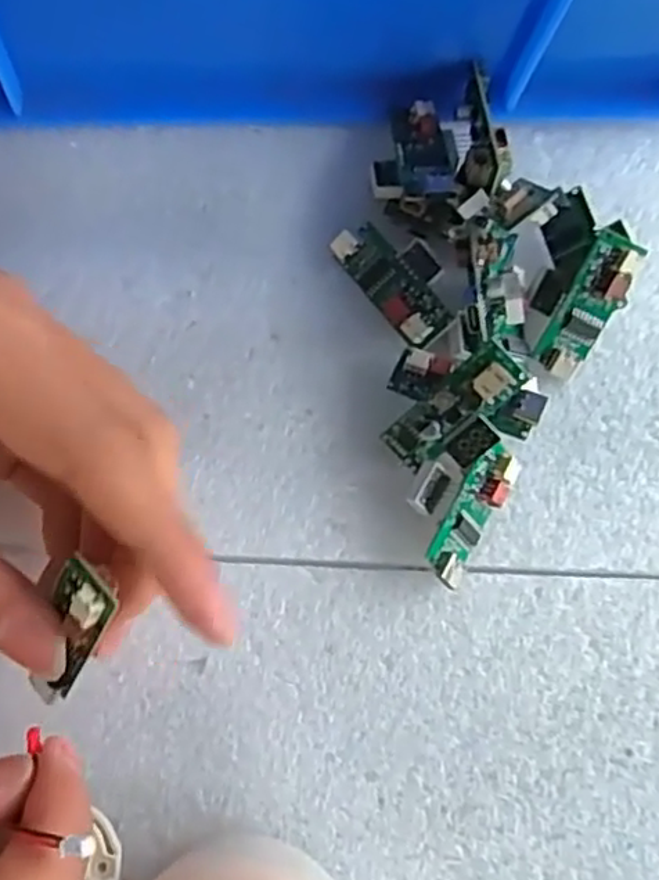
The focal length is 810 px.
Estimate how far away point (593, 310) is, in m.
0.215
